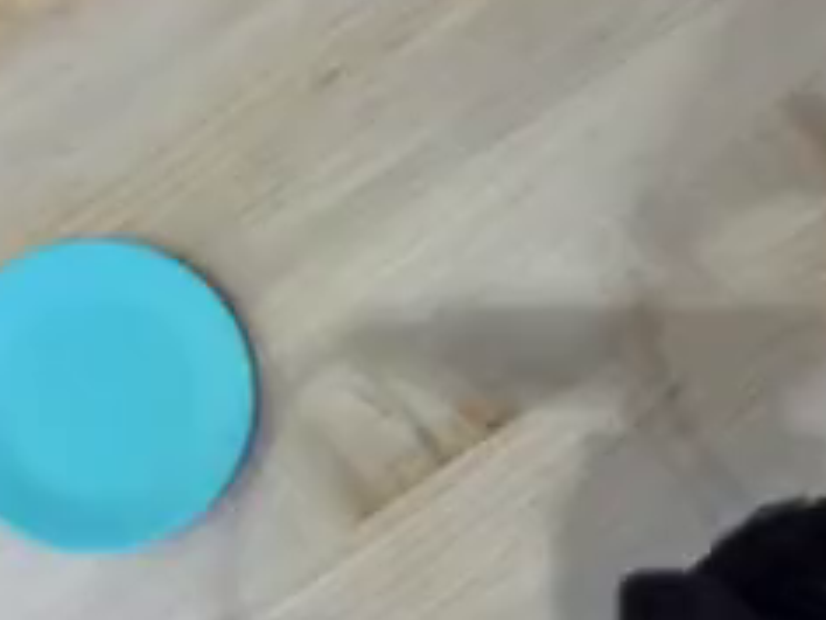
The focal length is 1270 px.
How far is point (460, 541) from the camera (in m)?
0.477
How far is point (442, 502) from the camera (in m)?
0.477
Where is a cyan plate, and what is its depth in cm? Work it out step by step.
Location: (96, 394)
Edge pixels: (98, 239), (98, 551)
Size in the image = 551 - 239 = 312 px
True size ≈ 11.4 cm
Depth = focal length * true size / size in the image = 1270 * 11.4 / 312 = 46.4 cm
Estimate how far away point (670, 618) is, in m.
0.162
